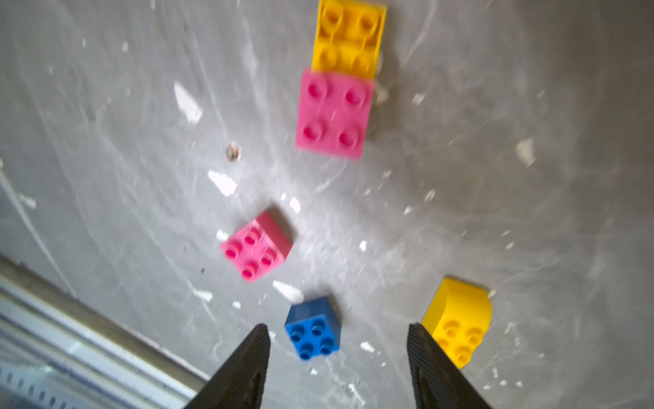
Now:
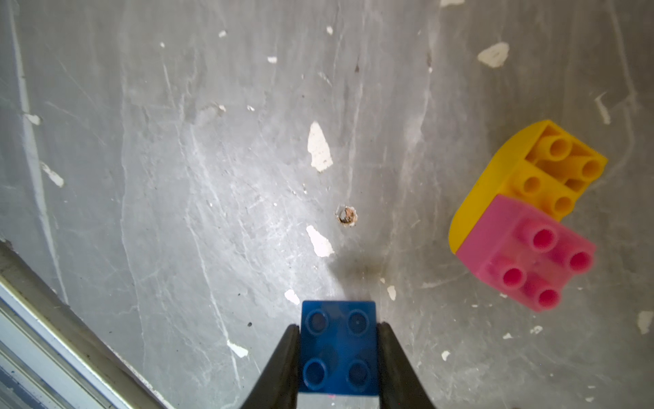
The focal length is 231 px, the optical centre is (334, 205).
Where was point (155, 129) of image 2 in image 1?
[74, 138]
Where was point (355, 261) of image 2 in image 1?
[255, 188]
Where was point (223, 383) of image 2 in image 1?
[205, 327]
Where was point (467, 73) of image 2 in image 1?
out of view
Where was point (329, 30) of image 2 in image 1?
[152, 5]
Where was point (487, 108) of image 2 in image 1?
[297, 12]
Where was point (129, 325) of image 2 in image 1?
[123, 300]
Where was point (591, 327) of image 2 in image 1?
[481, 174]
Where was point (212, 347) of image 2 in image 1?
[185, 299]
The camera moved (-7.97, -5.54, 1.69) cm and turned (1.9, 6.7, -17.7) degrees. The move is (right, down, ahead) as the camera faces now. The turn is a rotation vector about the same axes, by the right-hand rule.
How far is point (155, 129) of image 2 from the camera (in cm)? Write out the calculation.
Same point in image 1: (74, 138)
Lens distortion: small
Without the rotation = (74, 138) rotated by (-1.9, -6.7, 17.7) degrees = (47, 47)
Disparity in x = 47 - 155 = -108 px
Pixels from centre = 47 - 334 = -287 px
Depth = (focal length * move right - pixels from centre * move ahead) / disparity = (231 * (-7.97) - (-287) * 1.69) / (-108) = (-1841.07 - (-485.03)) / (-108) = -1356.04 / (-108) = 12.6 cm
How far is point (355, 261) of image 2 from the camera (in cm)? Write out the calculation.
Same point in image 1: (255, 188)
Lens distortion: small
Without the rotation = (255, 188) rotated by (-1.9, -6.7, 17.7) degrees = (233, 167)
Disparity in x = 233 - 355 = -122 px
Pixels from centre = 233 - 334 = -101 px
Depth = (focal length * move right - pixels from centre * move ahead) / disparity = (231 * (-7.97) - (-101) * 1.69) / (-122) = (-1841.07 - (-170.69)) / (-122) = -1670.38 / (-122) = 13.7 cm
